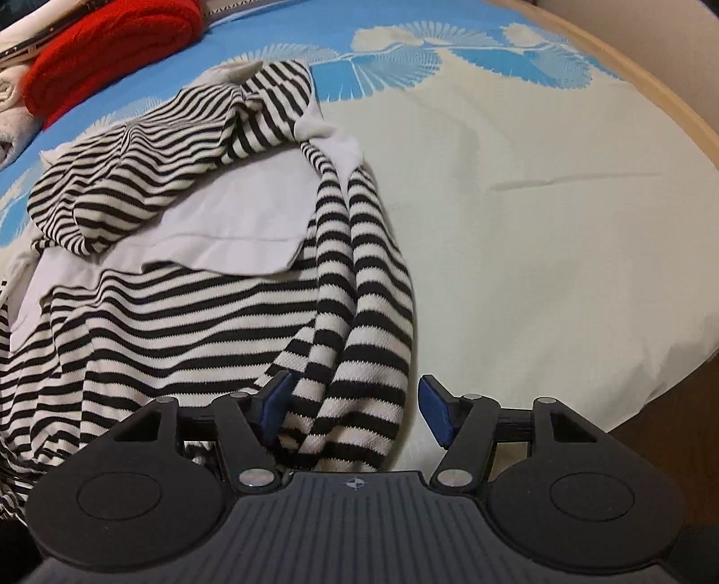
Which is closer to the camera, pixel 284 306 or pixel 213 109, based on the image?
pixel 284 306

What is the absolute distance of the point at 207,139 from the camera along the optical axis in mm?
270

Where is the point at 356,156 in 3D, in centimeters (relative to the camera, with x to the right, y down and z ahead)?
(-0.1, -10.8, 23.2)

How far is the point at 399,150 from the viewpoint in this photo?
10.69 inches

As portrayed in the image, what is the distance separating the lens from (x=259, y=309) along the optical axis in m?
0.20

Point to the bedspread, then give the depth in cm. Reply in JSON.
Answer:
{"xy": [539, 225], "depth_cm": 21.9}

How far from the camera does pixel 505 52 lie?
39.6cm

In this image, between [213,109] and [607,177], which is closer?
[607,177]

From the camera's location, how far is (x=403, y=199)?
0.794ft

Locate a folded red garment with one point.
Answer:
(112, 49)

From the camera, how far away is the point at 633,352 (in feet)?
0.55

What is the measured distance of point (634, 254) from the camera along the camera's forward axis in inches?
7.88

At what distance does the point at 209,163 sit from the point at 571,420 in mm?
313

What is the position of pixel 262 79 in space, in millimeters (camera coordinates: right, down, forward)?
(-123, -290, 354)

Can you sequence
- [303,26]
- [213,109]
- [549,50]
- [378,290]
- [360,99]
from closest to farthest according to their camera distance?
[378,290]
[213,109]
[360,99]
[549,50]
[303,26]

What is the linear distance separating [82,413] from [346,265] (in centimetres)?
19.7

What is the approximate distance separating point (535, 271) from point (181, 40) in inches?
37.96

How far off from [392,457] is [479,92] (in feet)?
1.27

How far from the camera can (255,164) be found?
0.905ft
